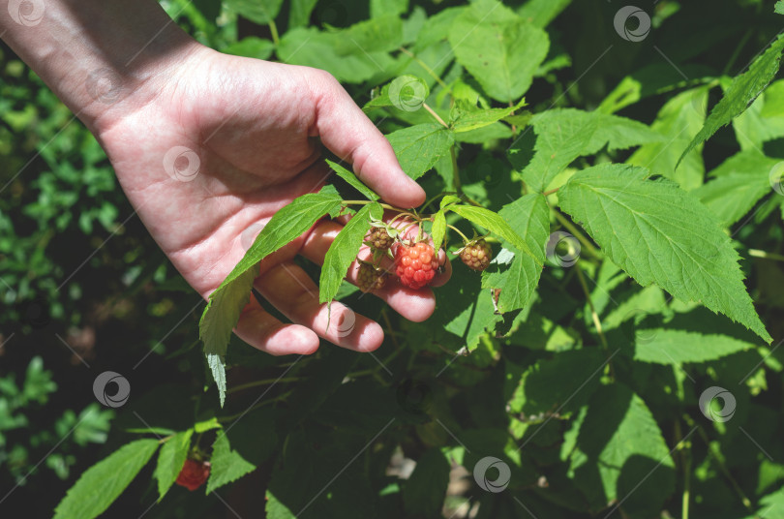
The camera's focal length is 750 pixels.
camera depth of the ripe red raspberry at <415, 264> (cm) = 31.8
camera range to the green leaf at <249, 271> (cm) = 33.5
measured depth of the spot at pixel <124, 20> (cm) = 40.2
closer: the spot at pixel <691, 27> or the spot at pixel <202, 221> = spot at pixel <202, 221>
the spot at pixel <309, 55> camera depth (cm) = 45.3
